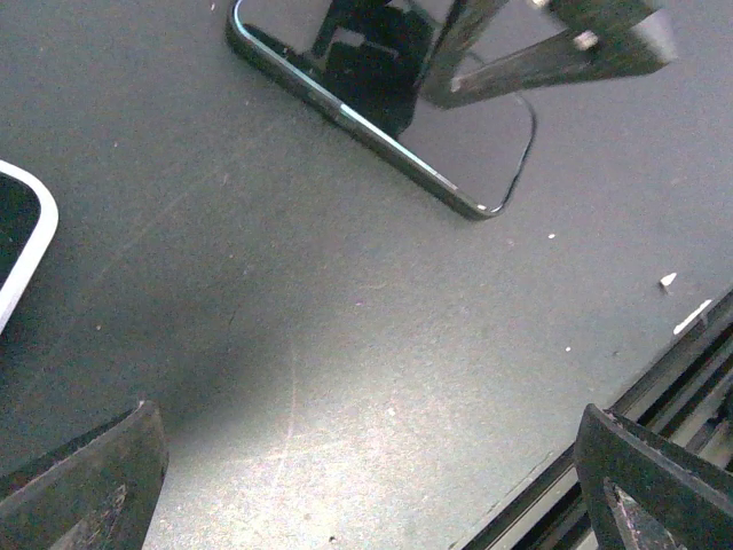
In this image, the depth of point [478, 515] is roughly 20.0 centimeters.
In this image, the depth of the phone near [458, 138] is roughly 22.8 centimeters.
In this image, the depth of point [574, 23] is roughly 12.9 centimeters.
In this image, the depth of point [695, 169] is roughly 30.8 centimeters.
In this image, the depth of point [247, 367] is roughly 17.1 centimeters.
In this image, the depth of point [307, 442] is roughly 17.5 centimeters.
